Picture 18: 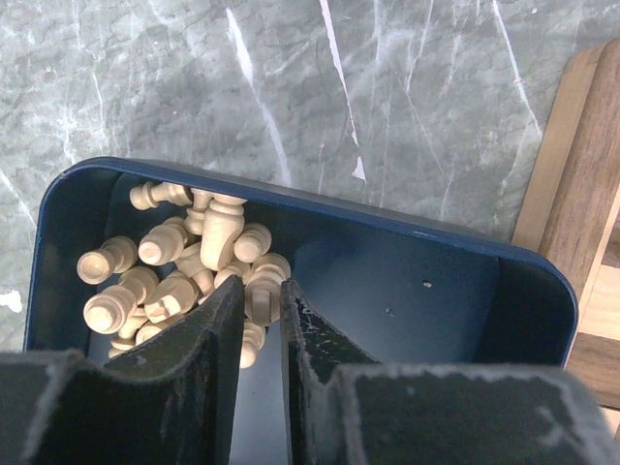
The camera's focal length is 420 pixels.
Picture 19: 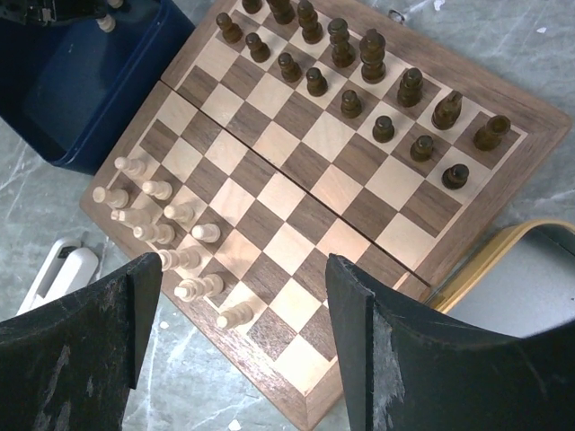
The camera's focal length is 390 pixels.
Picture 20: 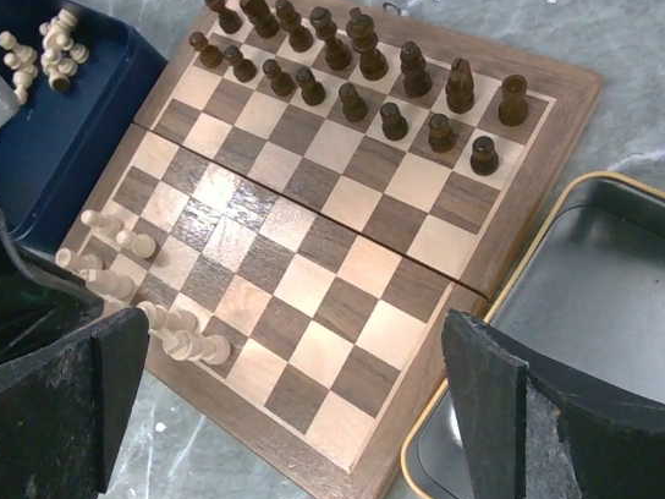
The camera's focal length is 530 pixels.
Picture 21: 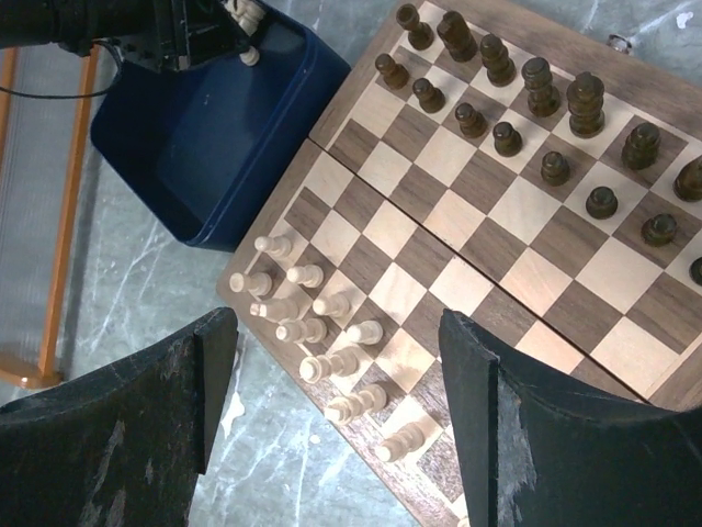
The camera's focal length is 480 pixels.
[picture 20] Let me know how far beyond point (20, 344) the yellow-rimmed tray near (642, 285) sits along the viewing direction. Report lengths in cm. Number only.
4.5

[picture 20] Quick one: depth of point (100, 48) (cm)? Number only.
46.4

